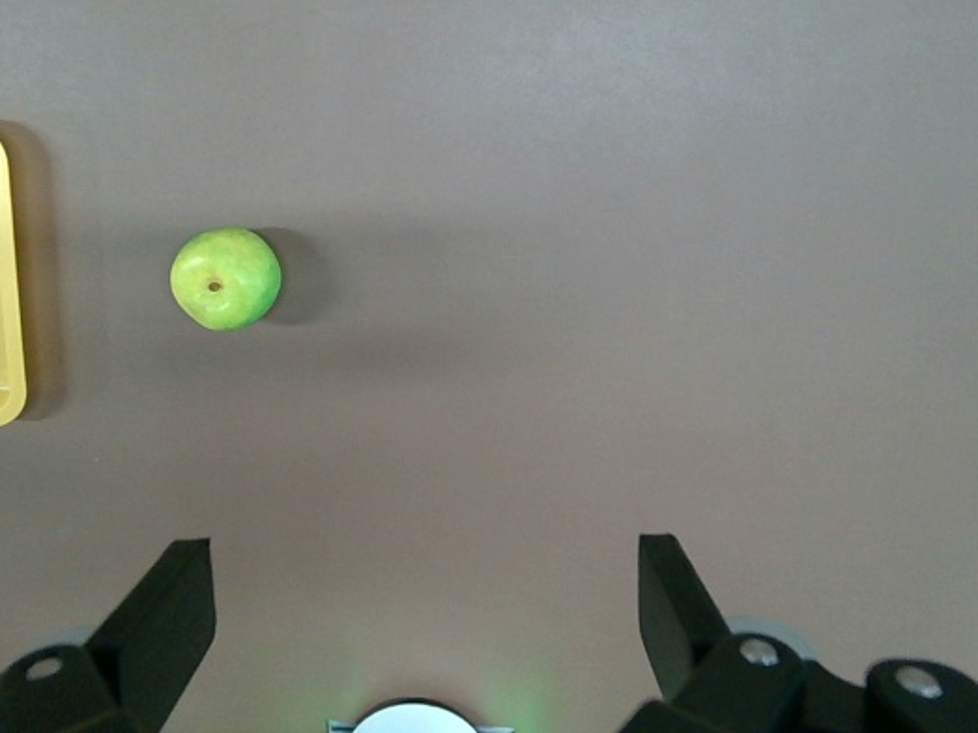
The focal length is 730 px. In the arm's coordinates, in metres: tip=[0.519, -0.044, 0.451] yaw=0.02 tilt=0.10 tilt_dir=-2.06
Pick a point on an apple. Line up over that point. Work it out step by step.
Apple: at (227, 273)
Going straight down, the gripper lands at: (480, 250)
Gap right in the image ≈ -0.189 m
Gap up in the image ≈ -0.006 m
Image right, in the arm's axes = (cos(yaw), sin(yaw)) = (cos(0.02), sin(0.02)) = (1.000, 0.020)
Image up, in the arm's axes = (-sin(yaw), cos(yaw)) = (-0.020, 1.000)
Move = gap right × image right + gap up × image up = -0.189 × (1.000, 0.020) + (-0.006) × (-0.020, 1.000) = (-0.189, -0.010) m
New position = tip + move = (0.519, -0.044) + (-0.189, -0.010) = (0.330, -0.054) m
Length of the move = √((-0.189)² + (-0.010)²) = 0.189 m
Lined up before the move (within 0.02 m)? 0.189 ≥ 0.02, so no
